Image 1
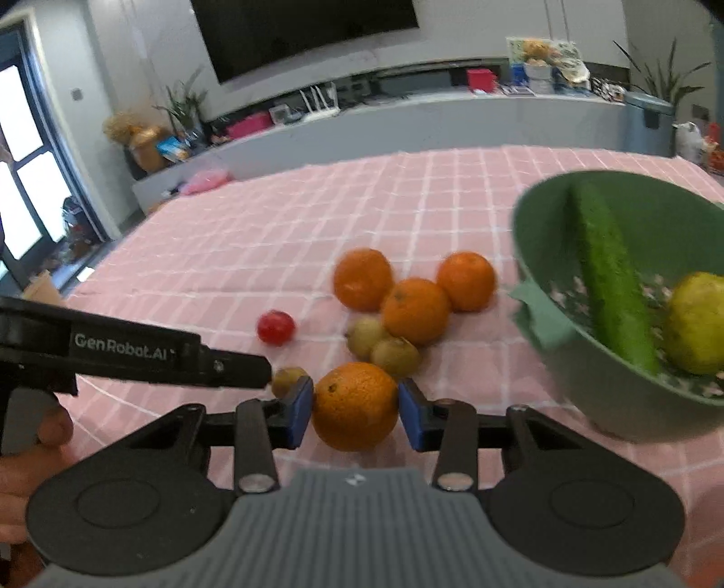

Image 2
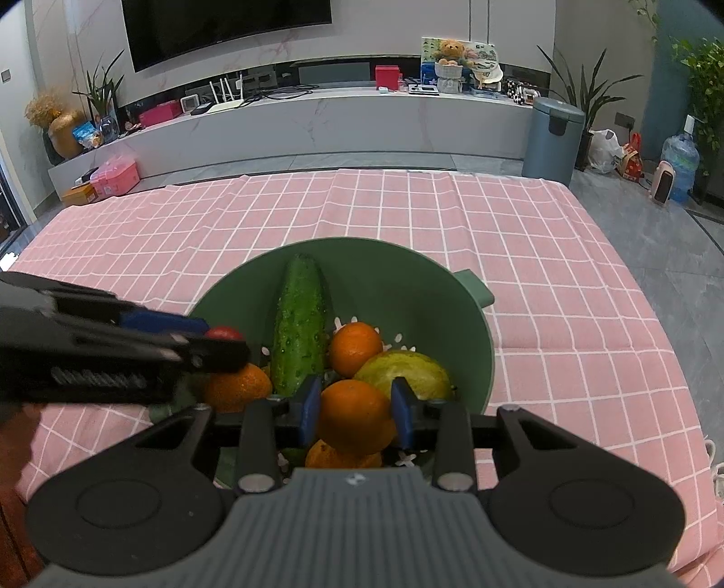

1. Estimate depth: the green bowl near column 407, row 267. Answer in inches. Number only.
10
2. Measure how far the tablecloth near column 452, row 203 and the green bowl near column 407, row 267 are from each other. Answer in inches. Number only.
9
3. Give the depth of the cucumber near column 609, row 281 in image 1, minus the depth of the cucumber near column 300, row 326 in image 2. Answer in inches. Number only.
-3
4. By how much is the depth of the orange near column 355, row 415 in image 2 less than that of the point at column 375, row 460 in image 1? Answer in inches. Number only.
1
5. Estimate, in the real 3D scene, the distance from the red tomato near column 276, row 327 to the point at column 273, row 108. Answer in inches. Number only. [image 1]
78
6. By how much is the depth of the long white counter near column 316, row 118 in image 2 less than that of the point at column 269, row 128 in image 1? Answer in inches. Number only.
12
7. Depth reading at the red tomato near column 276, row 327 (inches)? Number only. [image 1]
10
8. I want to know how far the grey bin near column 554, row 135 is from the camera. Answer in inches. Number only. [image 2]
43
